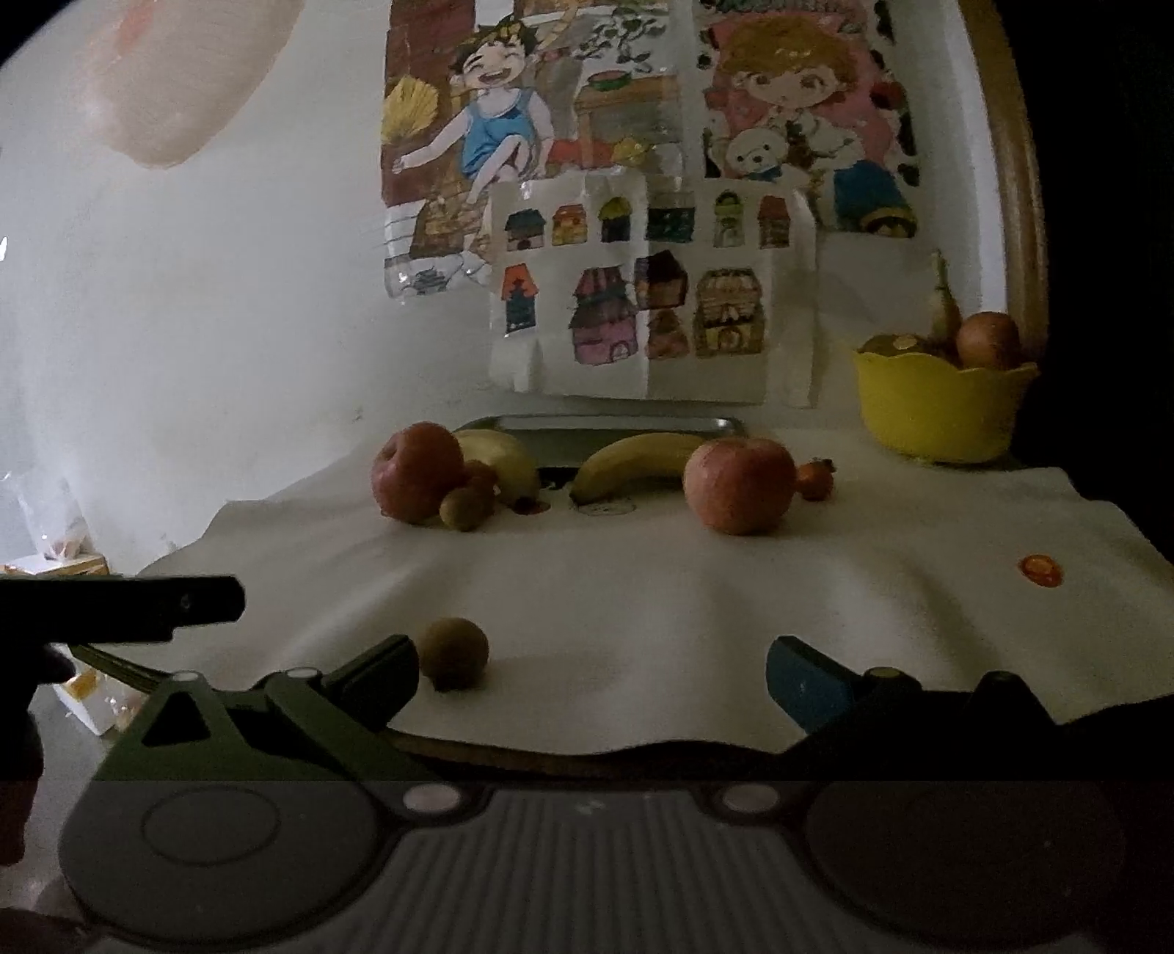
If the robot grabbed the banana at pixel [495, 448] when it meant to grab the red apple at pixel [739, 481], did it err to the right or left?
left
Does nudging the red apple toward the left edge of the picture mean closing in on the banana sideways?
yes
